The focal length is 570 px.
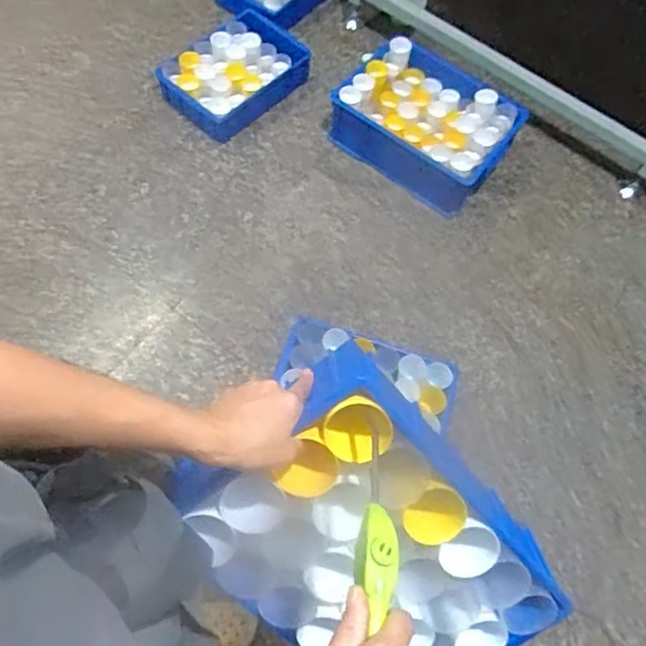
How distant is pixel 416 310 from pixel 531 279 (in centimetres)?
32.7

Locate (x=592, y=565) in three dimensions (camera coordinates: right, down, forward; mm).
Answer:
(585, 527, 1239)

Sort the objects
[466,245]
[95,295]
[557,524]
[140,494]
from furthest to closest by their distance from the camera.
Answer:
[466,245] > [95,295] > [557,524] > [140,494]

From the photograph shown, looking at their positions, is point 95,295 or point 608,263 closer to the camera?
point 95,295

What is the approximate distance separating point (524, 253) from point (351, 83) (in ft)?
2.145

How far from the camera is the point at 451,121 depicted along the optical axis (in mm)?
1572

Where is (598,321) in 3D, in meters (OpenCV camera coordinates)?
(0.716, -0.003, 1.483)

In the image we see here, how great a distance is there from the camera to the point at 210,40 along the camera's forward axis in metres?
1.639

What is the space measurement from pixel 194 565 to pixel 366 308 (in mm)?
1063

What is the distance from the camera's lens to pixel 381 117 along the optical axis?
1.594 meters

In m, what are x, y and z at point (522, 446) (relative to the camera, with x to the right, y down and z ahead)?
(0.465, 0.287, 1.326)

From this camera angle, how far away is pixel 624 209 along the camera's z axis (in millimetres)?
1601

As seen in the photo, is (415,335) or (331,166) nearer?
(415,335)

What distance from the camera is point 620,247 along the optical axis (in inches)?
61.39

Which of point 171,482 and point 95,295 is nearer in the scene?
point 171,482

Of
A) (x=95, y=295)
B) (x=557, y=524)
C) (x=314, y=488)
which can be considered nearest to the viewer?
(x=314, y=488)

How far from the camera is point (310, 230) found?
1541 mm

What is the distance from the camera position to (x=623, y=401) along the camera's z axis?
4.584 ft

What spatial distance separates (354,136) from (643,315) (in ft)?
3.000

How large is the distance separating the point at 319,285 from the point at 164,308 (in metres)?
0.395

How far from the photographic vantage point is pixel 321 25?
5.949 feet

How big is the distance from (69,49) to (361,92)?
2.903 ft

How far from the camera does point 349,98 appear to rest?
150.1 centimetres
